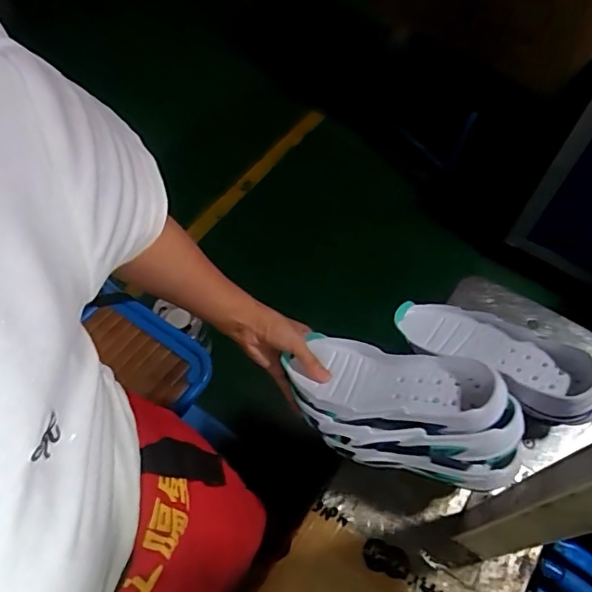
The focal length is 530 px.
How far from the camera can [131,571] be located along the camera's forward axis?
37.7 cm

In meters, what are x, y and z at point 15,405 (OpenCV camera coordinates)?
(-0.102, 0.040, 0.192)

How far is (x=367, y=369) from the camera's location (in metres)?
0.600

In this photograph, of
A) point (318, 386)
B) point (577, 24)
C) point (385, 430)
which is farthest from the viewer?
point (577, 24)

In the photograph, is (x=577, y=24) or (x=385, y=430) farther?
(x=577, y=24)

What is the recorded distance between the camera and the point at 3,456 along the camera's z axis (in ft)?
0.629

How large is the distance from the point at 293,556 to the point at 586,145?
1.236 metres

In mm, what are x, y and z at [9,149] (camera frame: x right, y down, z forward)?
(-100, -51, 183)

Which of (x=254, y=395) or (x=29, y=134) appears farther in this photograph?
(x=254, y=395)

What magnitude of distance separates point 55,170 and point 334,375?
1.501 feet

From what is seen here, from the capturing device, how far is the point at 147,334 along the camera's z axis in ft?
3.038

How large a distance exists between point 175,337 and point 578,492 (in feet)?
2.322

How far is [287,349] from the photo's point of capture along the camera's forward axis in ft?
1.988

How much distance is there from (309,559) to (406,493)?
0.140 m

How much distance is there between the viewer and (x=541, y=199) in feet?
4.910

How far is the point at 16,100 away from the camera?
0.182 m

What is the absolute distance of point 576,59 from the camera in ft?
4.486

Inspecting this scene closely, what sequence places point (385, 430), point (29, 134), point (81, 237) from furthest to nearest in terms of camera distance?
point (385, 430), point (81, 237), point (29, 134)

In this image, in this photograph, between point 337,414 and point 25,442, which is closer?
point 25,442

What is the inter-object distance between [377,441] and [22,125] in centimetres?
44.3

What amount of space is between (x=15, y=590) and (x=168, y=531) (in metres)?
0.210

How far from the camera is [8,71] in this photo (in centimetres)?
18.0

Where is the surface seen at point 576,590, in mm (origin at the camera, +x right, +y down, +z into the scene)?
(333, 350, 624)
